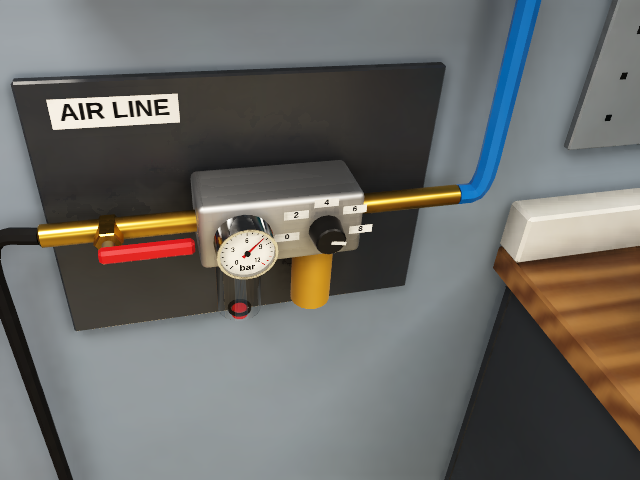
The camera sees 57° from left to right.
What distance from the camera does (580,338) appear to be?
63.9 centimetres

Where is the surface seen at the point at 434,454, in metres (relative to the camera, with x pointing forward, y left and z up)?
(1.045, -0.204, -0.383)

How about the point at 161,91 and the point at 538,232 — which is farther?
the point at 538,232

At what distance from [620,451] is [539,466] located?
0.169 metres

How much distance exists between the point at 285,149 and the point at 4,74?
25.5 centimetres

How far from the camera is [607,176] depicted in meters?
0.754

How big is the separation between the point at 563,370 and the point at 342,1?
0.491 metres

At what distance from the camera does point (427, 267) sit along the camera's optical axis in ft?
2.504

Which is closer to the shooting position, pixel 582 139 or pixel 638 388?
pixel 638 388

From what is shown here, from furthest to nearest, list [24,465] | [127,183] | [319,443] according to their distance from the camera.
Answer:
1. [319,443]
2. [24,465]
3. [127,183]

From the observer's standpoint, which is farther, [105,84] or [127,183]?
[127,183]

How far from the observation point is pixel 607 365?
0.609m

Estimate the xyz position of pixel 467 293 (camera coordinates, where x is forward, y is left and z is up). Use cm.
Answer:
(81.4, -20.5, -7.4)

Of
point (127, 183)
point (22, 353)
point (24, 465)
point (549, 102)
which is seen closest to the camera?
point (127, 183)

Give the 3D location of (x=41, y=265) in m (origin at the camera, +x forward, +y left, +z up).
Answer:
(0.608, 0.289, -0.026)

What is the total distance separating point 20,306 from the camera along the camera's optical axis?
0.631 metres

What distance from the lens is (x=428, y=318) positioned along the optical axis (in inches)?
32.41

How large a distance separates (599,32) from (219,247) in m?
0.462

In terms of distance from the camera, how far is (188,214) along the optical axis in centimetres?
55.7

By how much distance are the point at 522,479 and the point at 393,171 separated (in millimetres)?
487

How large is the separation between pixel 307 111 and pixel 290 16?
9.0 centimetres

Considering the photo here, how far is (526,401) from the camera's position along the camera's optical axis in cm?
78.5

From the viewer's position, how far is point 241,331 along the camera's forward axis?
741mm
